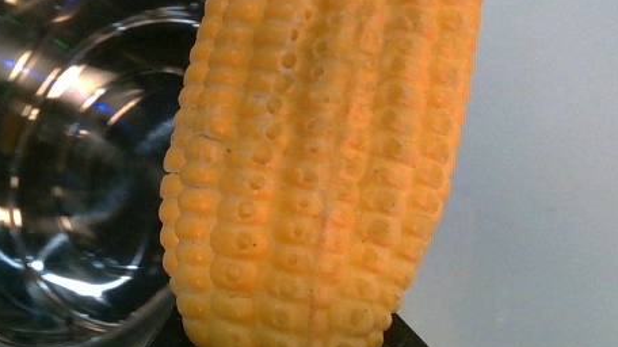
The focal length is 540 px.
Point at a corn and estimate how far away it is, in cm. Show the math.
Location: (311, 155)
Endpoints: (173, 133), (447, 186)
Apparent span = sqrt((447 - 173)^2 + (186 - 133)^2) = 279 px
Physical span ≈ 4.2 cm
Distance = focal length * physical span / apparent span = 540 * 4.2 / 279 = 8.1 cm
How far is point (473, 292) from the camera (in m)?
0.279
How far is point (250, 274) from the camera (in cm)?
7.4
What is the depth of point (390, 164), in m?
0.075
